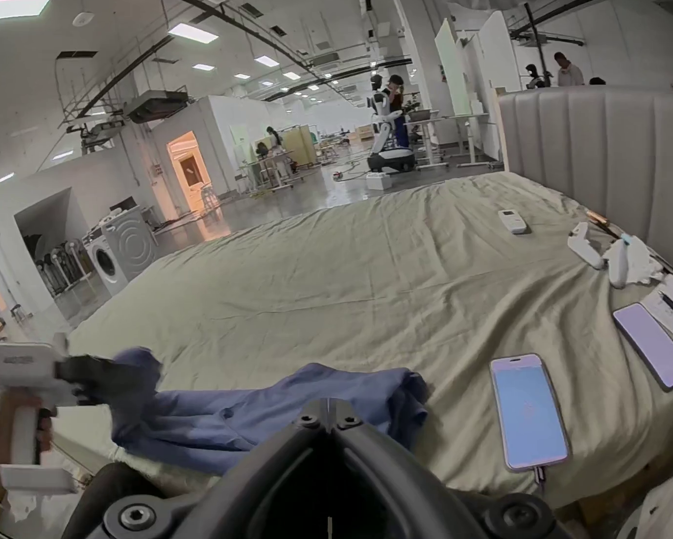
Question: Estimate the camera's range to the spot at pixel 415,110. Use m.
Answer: Around 3.614m.

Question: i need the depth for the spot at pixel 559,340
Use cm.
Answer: Looks like 29.8cm.

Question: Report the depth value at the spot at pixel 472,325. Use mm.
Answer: Depth: 383mm.

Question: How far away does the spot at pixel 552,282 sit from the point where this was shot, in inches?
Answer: It's about 15.6in away.

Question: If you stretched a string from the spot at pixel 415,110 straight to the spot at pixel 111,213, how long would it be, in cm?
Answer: They're about 420.6cm apart.

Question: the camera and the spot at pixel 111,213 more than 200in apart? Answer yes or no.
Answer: No.

